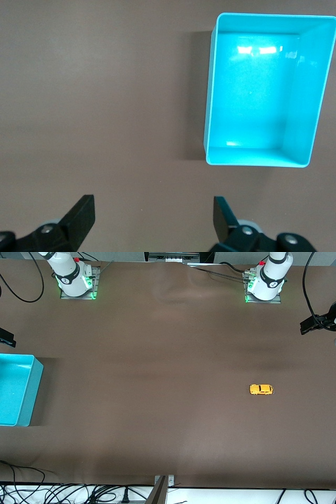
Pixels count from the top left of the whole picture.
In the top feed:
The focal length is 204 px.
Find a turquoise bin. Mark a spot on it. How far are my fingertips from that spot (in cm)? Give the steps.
Where the fingertips would meet: pixel (156, 200), depth ≈ 16.4 cm
Turquoise bin: pixel (315, 94), depth ≈ 44.4 cm
Ahead = object depth - fingertip depth = 44.4 - 16.4 = 28.0 cm
Right of the fingertips ≈ 33.4 cm
Down from the fingertips ≈ -13.1 cm
Total distance = sqrt(ahead^2 + right^2 + down^2) = sqrt(28.0^2 + 33.4^2 + (-13.1)^2) = 45.5 cm
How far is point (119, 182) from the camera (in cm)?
59.2
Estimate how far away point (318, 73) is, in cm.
43.7
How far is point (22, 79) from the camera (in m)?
0.525
